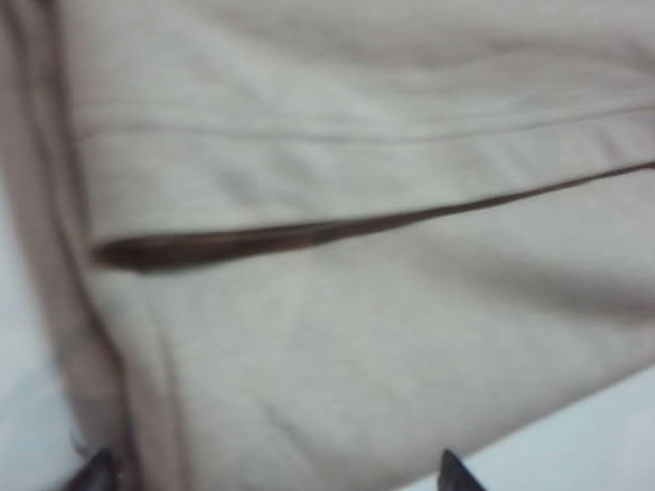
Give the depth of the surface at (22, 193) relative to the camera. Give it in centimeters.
10.8
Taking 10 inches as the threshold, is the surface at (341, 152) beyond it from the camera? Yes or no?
No
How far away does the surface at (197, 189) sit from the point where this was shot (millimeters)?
122
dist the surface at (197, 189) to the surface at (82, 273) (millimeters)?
31
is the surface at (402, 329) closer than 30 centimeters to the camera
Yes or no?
Yes
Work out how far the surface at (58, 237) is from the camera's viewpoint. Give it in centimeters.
11.2
